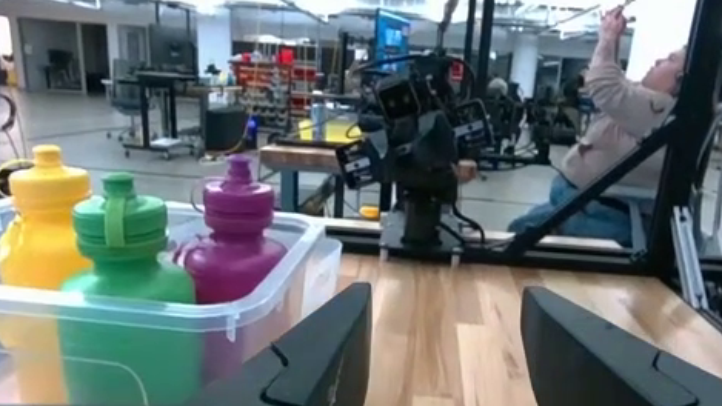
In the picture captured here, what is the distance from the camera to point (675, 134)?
0.654m

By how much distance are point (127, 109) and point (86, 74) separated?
0.699 meters

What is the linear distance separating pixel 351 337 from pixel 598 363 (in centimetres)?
3.8

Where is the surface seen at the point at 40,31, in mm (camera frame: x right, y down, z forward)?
(-2905, -1558, 4877)

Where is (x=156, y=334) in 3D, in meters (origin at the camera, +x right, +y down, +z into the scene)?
(-0.102, 0.066, 0.255)

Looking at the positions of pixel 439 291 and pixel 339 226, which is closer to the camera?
pixel 439 291

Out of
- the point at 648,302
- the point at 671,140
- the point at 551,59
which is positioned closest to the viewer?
the point at 648,302

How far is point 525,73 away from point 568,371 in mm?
4074

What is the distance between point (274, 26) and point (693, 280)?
4292 millimetres

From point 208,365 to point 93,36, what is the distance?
5411 mm

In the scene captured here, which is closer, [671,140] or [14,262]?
[14,262]

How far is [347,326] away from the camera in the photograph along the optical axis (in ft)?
0.269

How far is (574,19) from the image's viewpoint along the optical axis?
3616 millimetres

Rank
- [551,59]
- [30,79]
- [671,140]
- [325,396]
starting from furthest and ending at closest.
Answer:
[30,79], [551,59], [671,140], [325,396]

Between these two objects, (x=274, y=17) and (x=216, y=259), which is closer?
(x=216, y=259)

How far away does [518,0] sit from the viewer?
3.631m

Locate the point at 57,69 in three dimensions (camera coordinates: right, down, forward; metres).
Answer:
(-2.793, -1.225, 4.922)

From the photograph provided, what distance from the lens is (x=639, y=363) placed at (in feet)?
0.216

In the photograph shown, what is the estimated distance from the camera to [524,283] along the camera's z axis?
0.546 metres

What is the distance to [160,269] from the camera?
293 mm

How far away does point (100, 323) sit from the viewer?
25.6 centimetres

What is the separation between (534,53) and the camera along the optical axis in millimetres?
3771

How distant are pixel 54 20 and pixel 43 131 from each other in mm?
1198
